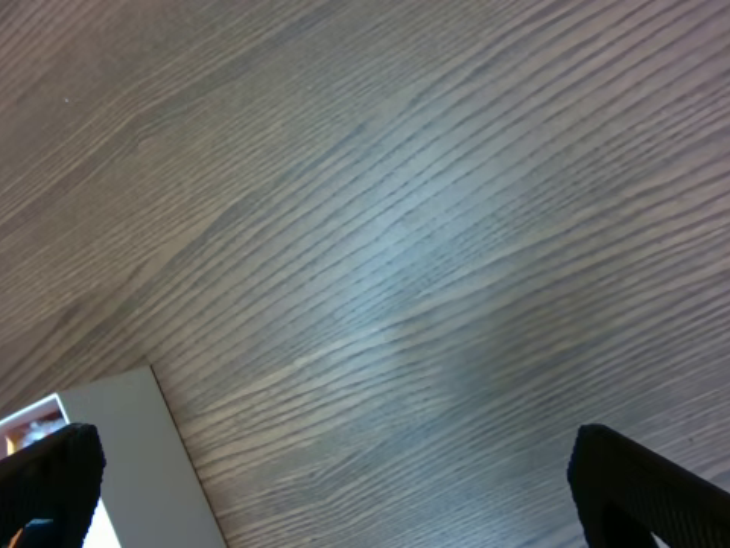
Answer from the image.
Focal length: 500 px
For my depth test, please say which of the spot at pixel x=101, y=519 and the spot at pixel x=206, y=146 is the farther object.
The spot at pixel x=206, y=146.
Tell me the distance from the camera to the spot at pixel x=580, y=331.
309 millimetres.
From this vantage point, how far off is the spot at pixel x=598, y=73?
307 millimetres.
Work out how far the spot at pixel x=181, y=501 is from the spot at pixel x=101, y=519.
58 millimetres.
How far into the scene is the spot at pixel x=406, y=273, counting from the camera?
327 millimetres.
